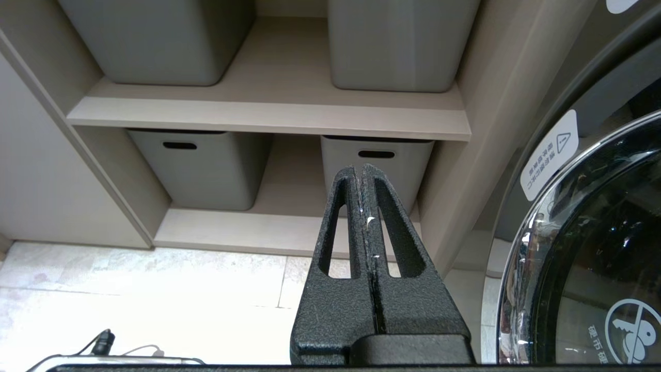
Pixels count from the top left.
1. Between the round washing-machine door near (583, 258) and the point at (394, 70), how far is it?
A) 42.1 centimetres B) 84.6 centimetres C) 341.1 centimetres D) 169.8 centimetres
A) 42.1 centimetres
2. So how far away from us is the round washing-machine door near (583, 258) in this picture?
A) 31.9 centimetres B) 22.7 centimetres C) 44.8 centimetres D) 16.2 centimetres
A) 31.9 centimetres
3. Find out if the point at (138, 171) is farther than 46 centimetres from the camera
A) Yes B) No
A) Yes
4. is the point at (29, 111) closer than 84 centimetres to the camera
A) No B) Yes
B) Yes
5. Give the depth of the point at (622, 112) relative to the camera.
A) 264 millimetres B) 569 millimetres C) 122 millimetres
A) 264 millimetres
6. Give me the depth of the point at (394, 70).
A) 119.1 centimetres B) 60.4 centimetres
B) 60.4 centimetres
